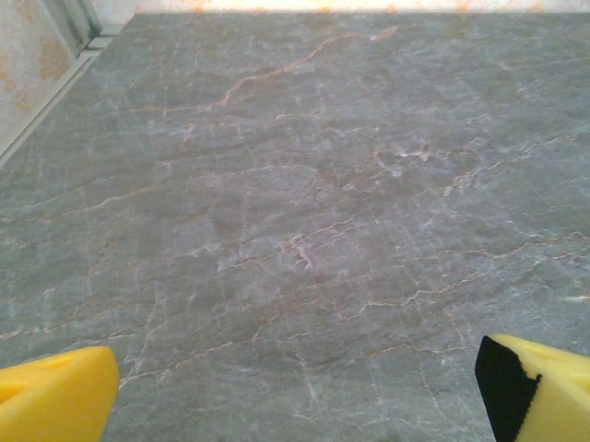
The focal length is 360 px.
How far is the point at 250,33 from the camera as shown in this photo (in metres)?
0.36

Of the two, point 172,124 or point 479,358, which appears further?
point 172,124

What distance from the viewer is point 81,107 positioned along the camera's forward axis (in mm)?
302

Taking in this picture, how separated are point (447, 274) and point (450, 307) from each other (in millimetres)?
18

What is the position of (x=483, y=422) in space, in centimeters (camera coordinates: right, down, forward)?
(7.9, 8.2, 14.6)

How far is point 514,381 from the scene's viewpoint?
0.08 m

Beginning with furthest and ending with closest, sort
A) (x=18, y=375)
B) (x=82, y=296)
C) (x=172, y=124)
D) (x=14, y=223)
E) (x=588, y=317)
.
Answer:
(x=172, y=124) → (x=14, y=223) → (x=82, y=296) → (x=588, y=317) → (x=18, y=375)

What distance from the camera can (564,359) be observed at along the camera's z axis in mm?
77

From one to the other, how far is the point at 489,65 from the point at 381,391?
0.932 ft

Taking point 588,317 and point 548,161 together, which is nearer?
point 588,317

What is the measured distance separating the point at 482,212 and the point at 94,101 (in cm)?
31.0

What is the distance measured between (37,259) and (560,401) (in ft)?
0.80

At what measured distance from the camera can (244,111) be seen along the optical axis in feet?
0.93

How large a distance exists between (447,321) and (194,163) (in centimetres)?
18.4

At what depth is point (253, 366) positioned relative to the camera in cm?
16.5

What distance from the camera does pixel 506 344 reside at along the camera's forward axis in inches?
3.34

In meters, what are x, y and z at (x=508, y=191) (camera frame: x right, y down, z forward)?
(0.132, -0.019, 0.219)

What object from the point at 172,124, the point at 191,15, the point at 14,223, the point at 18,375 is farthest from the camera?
the point at 191,15

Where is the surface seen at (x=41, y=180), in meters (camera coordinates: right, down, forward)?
(-0.174, -0.029, 0.251)

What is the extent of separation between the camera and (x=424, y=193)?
8.73 inches

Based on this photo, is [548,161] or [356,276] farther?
[548,161]

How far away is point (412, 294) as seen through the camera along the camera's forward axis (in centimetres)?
18.2

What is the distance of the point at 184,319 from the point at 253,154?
4.83 inches
